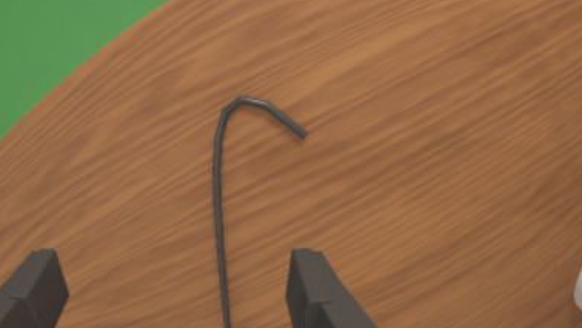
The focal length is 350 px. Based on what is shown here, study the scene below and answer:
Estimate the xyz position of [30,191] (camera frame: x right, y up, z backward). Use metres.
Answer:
(-0.184, -0.016, -0.197)

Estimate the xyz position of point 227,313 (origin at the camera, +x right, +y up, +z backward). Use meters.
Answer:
(-0.043, -0.107, -0.230)

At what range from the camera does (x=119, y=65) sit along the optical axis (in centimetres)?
18.5

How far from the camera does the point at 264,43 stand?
19.2cm

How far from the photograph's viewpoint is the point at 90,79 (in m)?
0.185

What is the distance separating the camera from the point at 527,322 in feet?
0.900

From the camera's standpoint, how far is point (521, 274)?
0.256 m

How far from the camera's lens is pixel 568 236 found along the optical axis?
25.3 centimetres

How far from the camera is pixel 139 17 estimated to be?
2.914 ft

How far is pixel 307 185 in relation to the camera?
21.6 centimetres

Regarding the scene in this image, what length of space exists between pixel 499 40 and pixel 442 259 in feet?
0.529

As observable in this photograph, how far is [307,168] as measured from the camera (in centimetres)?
21.3

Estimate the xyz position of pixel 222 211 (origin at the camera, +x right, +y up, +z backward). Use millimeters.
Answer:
(-43, -30, -215)
